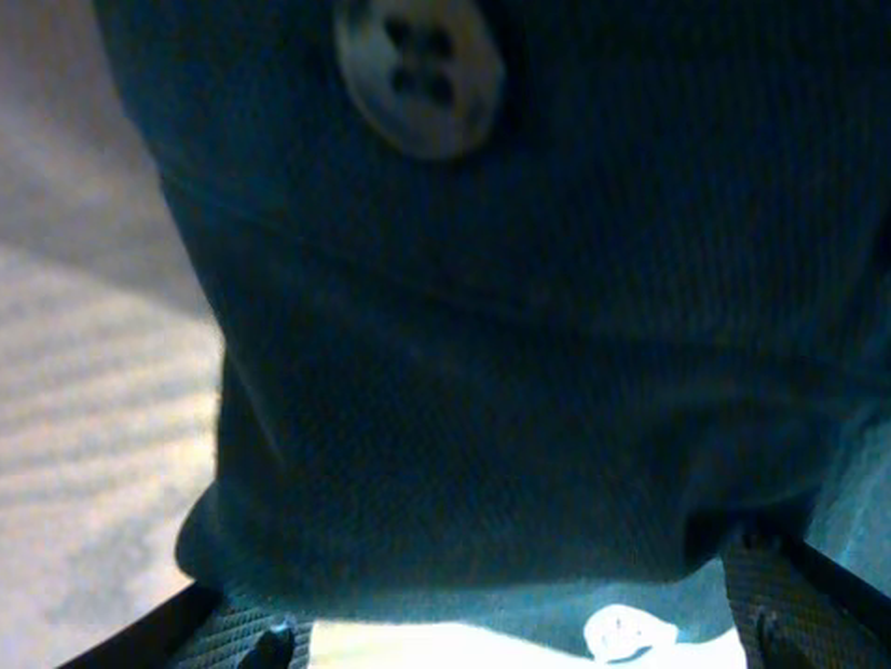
the black fabric near <578, 334> left/right from fingers - right: 0.009 m
the black fabric near <578, 334> distance along gripper axis - 0.012 m
the black fabric near <578, 334> above/below tool axis (wrist cam) - up: 0.032 m
